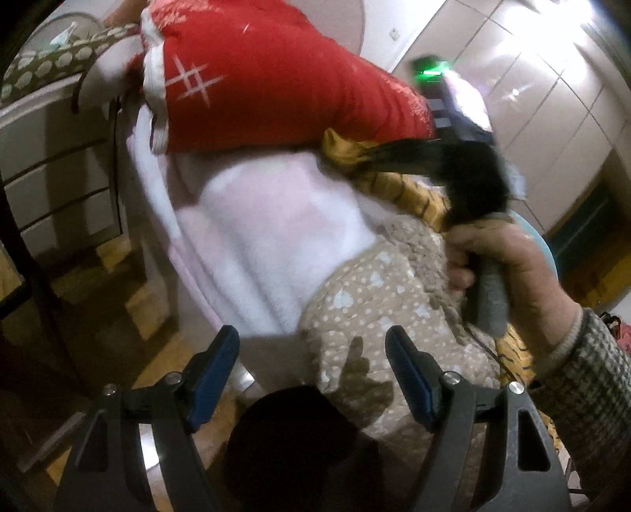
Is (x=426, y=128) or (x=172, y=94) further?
(x=426, y=128)

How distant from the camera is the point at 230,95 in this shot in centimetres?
12.9

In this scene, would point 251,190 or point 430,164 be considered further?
point 251,190

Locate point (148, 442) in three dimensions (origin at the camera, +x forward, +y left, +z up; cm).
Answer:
(29.0, 31.7, -34.4)

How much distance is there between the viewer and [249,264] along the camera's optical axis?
7.54 inches

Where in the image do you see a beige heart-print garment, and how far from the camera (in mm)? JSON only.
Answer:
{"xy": [378, 315], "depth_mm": 165}

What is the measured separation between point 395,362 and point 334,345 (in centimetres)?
6.7

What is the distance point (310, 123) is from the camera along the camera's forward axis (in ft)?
0.638

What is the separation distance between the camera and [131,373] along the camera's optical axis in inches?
16.25

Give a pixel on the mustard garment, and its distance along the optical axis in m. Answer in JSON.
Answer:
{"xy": [398, 190], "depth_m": 0.290}

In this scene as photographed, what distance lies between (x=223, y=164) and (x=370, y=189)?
182 millimetres

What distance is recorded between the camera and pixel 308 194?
0.201m

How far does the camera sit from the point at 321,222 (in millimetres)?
191

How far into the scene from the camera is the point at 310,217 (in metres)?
0.191

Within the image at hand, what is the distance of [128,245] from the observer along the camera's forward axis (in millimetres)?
580

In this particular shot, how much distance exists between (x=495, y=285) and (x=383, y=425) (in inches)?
5.18

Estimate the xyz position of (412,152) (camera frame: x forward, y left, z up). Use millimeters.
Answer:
(140, -67, 75)

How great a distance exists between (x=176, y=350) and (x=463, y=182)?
628mm

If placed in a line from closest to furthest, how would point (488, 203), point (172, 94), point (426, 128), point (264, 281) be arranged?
1. point (172, 94)
2. point (488, 203)
3. point (264, 281)
4. point (426, 128)
